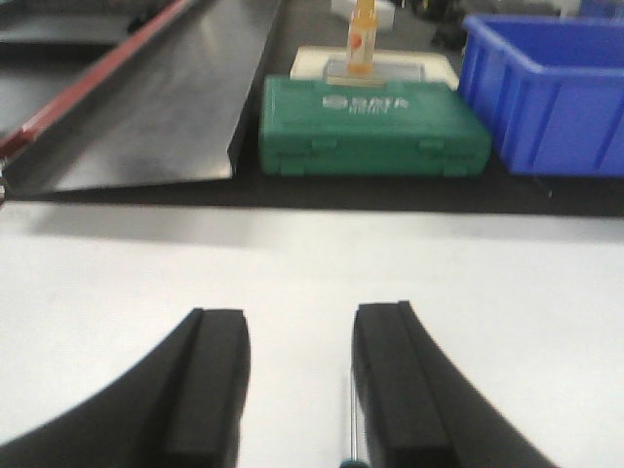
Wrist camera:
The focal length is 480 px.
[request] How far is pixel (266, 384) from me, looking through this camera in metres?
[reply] In camera coordinates, pixel (266, 384) has a depth of 0.464m.
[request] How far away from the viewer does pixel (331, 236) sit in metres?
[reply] From where the picture was taken, pixel (331, 236) is about 0.666m away.
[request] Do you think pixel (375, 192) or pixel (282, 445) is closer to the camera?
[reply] Of the two, pixel (375, 192) and pixel (282, 445), the one nearest the camera is pixel (282, 445).
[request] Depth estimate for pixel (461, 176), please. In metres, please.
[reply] Pixel (461, 176) has a depth from the camera of 0.741m.
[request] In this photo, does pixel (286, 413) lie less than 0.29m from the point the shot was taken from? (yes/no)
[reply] No.
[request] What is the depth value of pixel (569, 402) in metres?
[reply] Judging by eye, pixel (569, 402) is 0.458m from the camera.
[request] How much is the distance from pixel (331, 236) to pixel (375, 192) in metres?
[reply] Pixel (375, 192) lies at a distance from pixel (331, 236) of about 0.111m.
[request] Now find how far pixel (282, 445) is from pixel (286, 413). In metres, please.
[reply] Pixel (286, 413) and pixel (282, 445) sit about 0.029m from each other.
